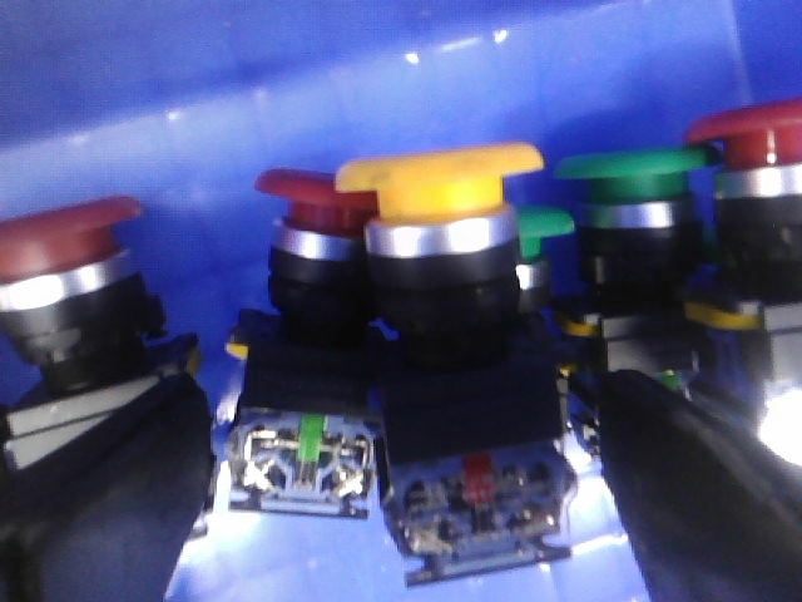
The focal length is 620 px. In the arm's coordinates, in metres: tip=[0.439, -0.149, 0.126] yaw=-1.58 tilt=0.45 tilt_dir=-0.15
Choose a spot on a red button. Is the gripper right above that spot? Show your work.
Red button: pixel (54, 241)
Spot straight below the gripper: (399, 451)
Offset right in the picture ≈ -0.069 m
Offset up in the picture ≈ 0.038 m
Picture right, in the arm's axes = (cos(yaw), sin(yaw)) = (cos(-1.58), sin(-1.58)) = (-0.009, -1.000)
Picture up, in the arm's axes = (-sin(yaw), cos(yaw)) = (1.000, -0.009)
Move = offset right × picture right + offset up × picture up = -0.069 × (-0.009, -1.000) + 0.038 × (1.000, -0.009) = (0.039, 0.069) m
Target = tip + move = (0.439, -0.149) + (0.039, 0.069) = (0.478, -0.080) m
Length of the move = √(0.039² + 0.069²) = 0.079 m
Lined up (within 0.02 m)? 0.079 ≥ 0.02, so no
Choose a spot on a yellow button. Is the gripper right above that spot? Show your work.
Yellow button: pixel (449, 184)
Spot straight below the gripper: (399, 451)
Offset right in the picture ≈ 0.008 m
Offset up in the picture ≈ 0.051 m
Picture right, in the arm's axes = (cos(yaw), sin(yaw)) = (cos(-1.58), sin(-1.58)) = (-0.009, -1.000)
Picture up, in the arm's axes = (-sin(yaw), cos(yaw)) = (1.000, -0.009)
Move = offset right × picture right + offset up × picture up = 0.008 × (-0.009, -1.000) + 0.051 × (1.000, -0.009) = (0.051, -0.008) m
Target = tip + move = (0.439, -0.149) + (0.051, -0.008) = (0.490, -0.157) m
Length of the move = √(0.051² + (-0.008)²) = 0.052 m
Lined up (within 0.02 m)? 0.052 ≥ 0.02, so no
